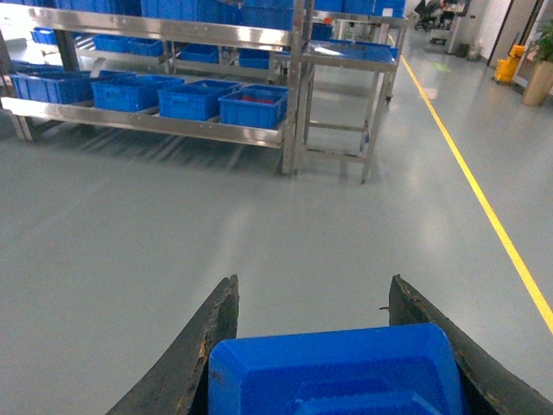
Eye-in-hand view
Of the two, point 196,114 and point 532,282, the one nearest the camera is point 532,282.
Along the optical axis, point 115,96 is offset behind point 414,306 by 2.15 m.
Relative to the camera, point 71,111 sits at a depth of 2.24 m.
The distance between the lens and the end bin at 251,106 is 2.06 m.
